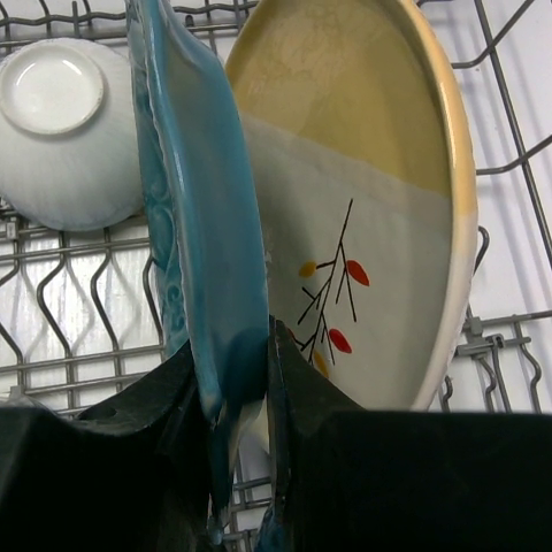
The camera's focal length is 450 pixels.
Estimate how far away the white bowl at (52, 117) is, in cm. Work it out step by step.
Actual size ≈ 10.4 cm
Opposite edges: (45, 40), (63, 229)
Apparent size = √((63 − 45)² + (229 − 40)²) = 190 px
Distance = focal length × actual size ÷ apparent size = 450 × 10.4 ÷ 190 = 24.6 cm
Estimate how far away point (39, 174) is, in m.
0.244
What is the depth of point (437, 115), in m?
0.116
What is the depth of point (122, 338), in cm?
28.6
